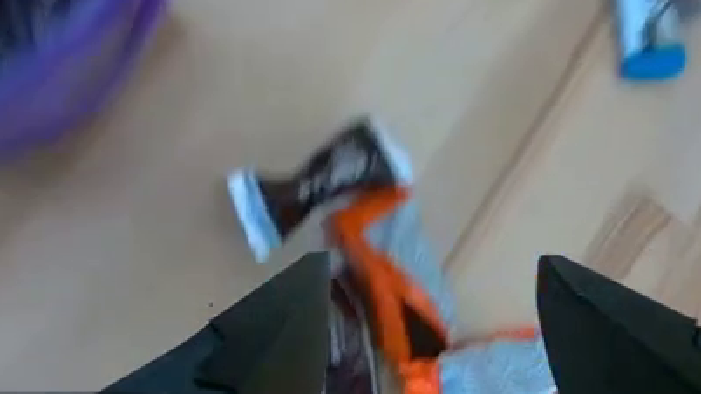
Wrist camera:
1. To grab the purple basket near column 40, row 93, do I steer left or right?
Should be left.
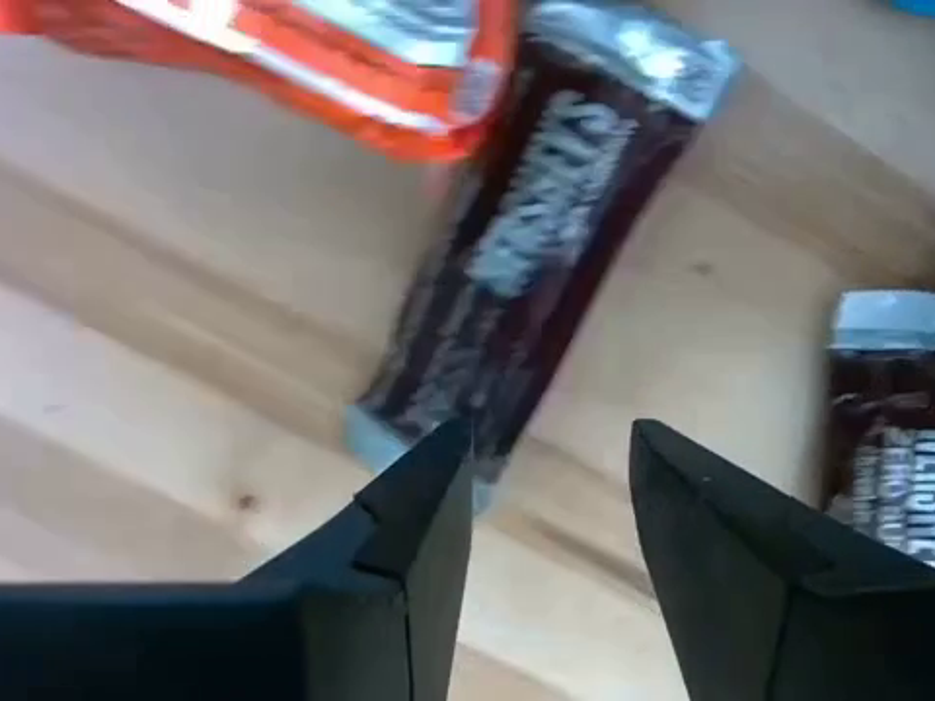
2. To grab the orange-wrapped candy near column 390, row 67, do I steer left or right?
Should be left.
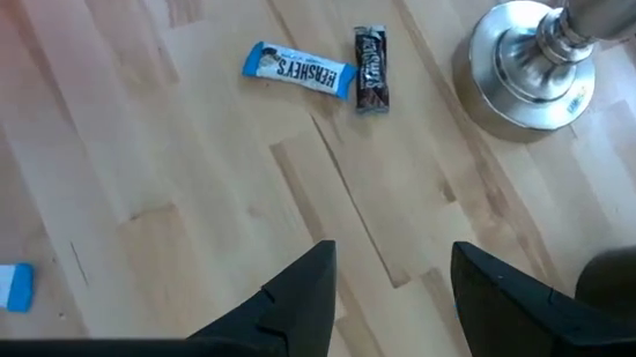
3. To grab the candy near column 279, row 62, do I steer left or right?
Should be left.
